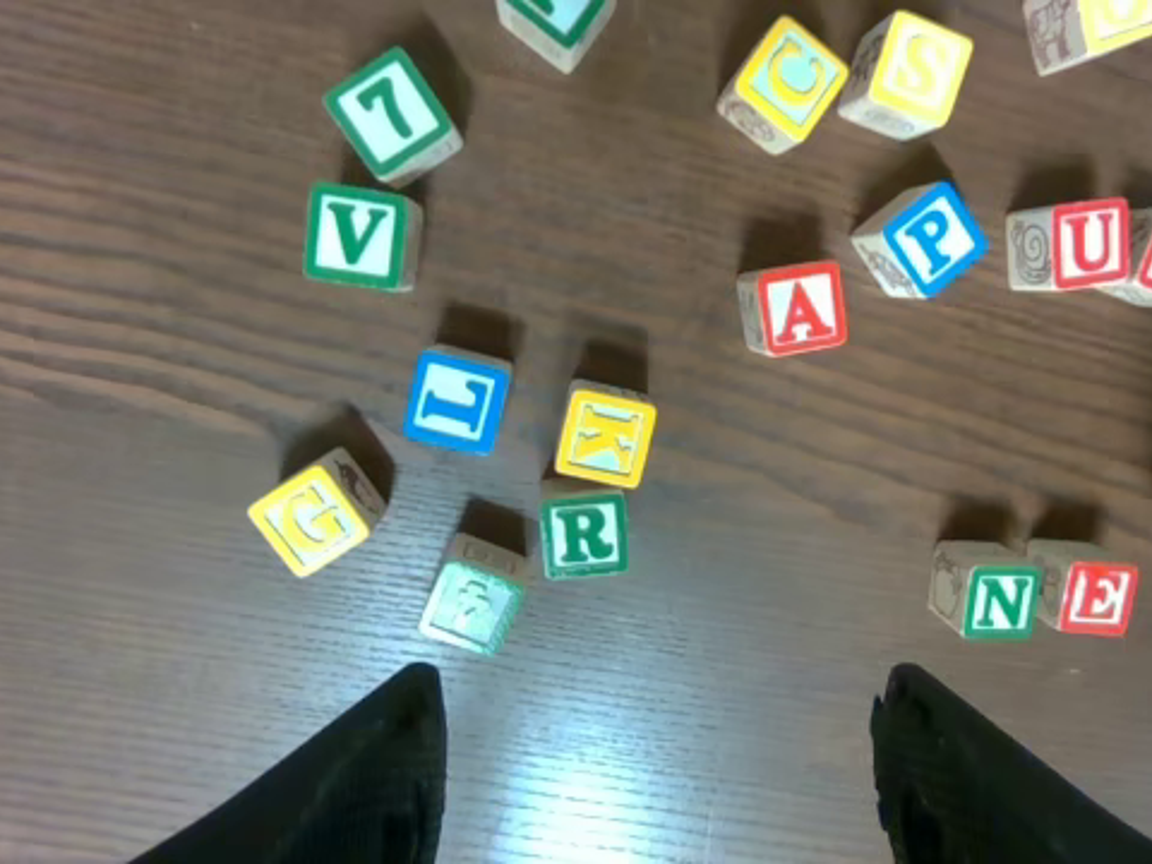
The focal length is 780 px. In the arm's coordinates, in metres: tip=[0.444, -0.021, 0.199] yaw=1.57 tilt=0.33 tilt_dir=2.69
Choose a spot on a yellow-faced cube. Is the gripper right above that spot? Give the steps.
Yellow-faced cube: pixel (913, 56)
Spot straight below the gripper: (573, 448)
Gap right in the image ≈ 0.114 m
Gap up in the image ≈ 0.132 m
Image right, in the arm's axes = (cos(yaw), sin(yaw)) = (cos(1.57), sin(1.57)) = (0.001, 1.000)
Image up, in the arm's axes = (-sin(yaw), cos(yaw)) = (-1.000, 0.001)
Move = gap right · image right + gap up · image up = 0.114 · (0.001, 1.000) + 0.132 · (-1.000, 0.001) = (-0.132, 0.114) m
Target = tip + move = (0.444, -0.021) + (-0.132, 0.114) = (0.312, 0.093) m
Length of the move = √((-0.132)² + 0.114²) = 0.174 m
Lined up (within 0.02 m)? 0.174 ≥ 0.02, so no
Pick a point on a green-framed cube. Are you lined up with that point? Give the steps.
Green-framed cube: pixel (390, 116)
Spot straight below the gripper: (573, 448)
Gap right in the image ≈ -0.057 m
Gap up in the image ≈ 0.107 m
Image right, in the arm's axes = (cos(yaw), sin(yaw)) = (cos(1.57), sin(1.57)) = (0.001, 1.000)
Image up, in the arm's axes = (-sin(yaw), cos(yaw)) = (-1.000, 0.001)
Move = gap right · image right + gap up · image up = -0.057 · (0.001, 1.000) + 0.107 · (-1.000, 0.001) = (-0.107, -0.057) m
Target = tip + move = (0.444, -0.021) + (-0.107, -0.057) = (0.337, -0.078) m
Length of the move = √((-0.107)² + (-0.057)²) = 0.121 m
Lined up (within 0.02 m)? 0.121 ≥ 0.02, so no
